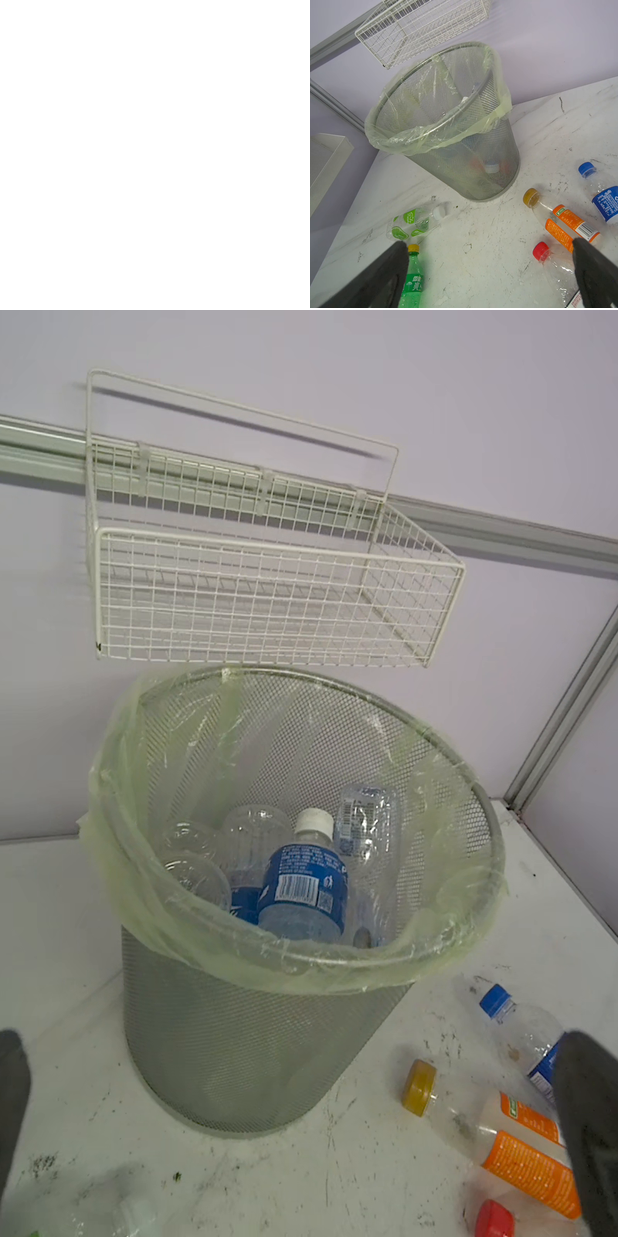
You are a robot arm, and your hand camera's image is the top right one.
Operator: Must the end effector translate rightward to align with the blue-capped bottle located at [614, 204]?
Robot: yes
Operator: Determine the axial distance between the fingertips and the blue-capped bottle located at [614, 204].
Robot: 16.3 cm
